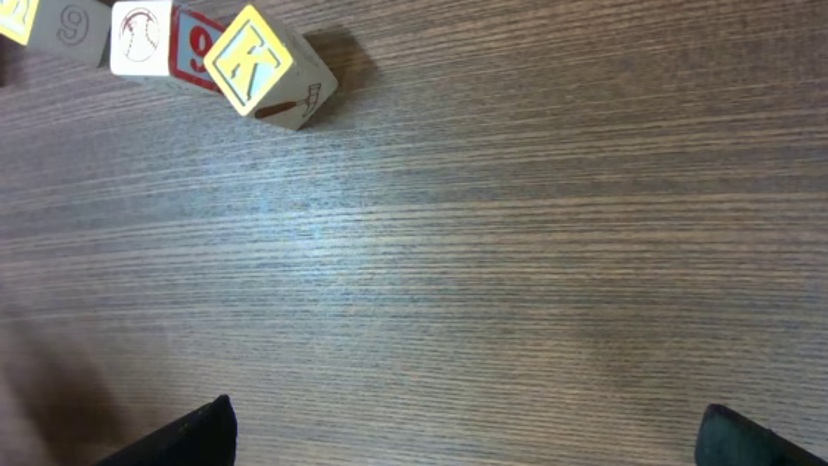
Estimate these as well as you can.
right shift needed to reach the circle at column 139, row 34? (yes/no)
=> No.
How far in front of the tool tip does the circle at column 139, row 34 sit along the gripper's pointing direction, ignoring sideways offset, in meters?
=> Roughly 0.133 meters.
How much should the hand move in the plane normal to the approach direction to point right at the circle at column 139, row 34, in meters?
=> Left 0.130 meters, up 0.072 meters.
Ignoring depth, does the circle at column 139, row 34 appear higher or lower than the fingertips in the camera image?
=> Higher.
